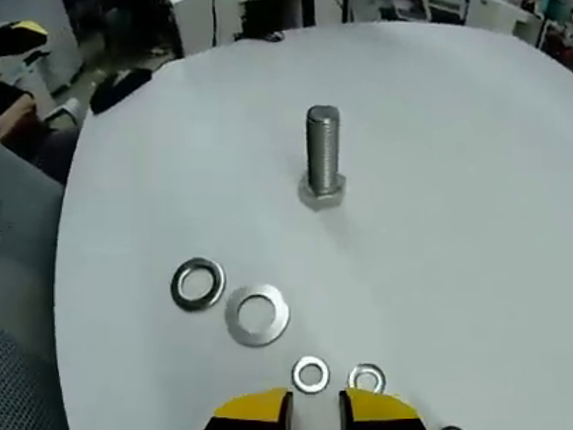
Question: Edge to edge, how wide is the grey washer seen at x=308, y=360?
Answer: Around 18mm, I'd say.

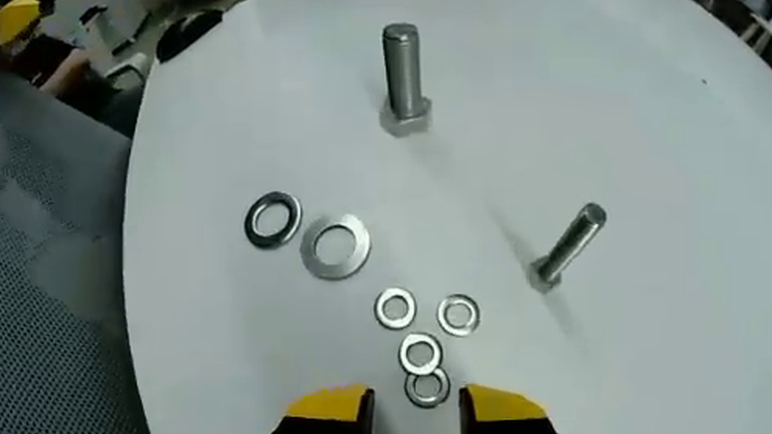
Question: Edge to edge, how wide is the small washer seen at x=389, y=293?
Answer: Around 18mm, I'd say.

